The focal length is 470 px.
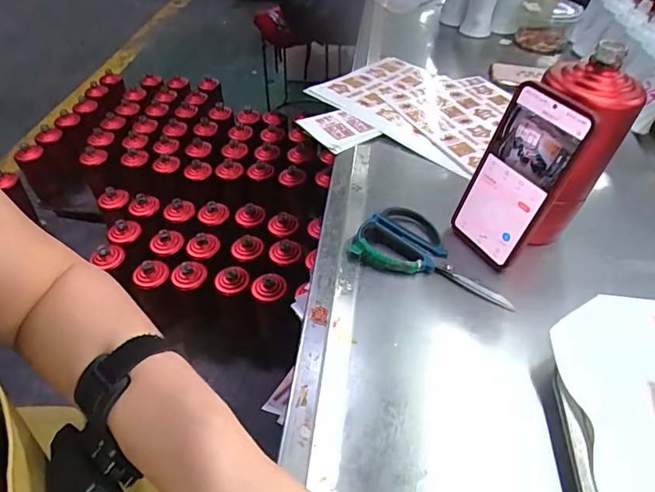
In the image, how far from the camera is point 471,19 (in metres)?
0.978

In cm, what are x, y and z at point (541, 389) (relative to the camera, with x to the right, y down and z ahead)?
(17.8, 12.0, 39.9)

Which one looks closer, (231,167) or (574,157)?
(574,157)

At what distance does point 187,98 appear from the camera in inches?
60.44

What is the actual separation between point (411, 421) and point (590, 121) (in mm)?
279

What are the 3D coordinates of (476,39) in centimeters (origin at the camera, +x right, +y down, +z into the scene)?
(30.5, -42.7, 97.3)

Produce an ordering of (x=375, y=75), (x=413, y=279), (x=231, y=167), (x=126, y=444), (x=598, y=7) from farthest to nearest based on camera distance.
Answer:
(x=231, y=167), (x=598, y=7), (x=375, y=75), (x=413, y=279), (x=126, y=444)

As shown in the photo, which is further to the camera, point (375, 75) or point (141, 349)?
point (375, 75)

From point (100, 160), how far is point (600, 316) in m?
1.308

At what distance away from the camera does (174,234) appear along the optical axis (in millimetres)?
1090

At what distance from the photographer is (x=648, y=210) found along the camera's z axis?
0.552 meters

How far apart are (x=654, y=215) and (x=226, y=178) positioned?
100.4cm

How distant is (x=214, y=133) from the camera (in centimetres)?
138.6

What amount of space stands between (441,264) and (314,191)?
80.6 centimetres

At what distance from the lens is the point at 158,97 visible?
154.2cm

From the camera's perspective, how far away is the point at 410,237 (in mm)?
493

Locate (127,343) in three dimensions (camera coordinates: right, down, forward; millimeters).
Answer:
(-118, 57, 268)

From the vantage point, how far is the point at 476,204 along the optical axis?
485mm

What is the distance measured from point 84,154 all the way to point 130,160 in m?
0.121

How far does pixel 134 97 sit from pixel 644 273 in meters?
1.528

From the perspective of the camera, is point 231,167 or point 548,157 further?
point 231,167

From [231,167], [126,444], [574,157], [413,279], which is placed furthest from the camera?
[231,167]

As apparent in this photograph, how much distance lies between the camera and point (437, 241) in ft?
1.607
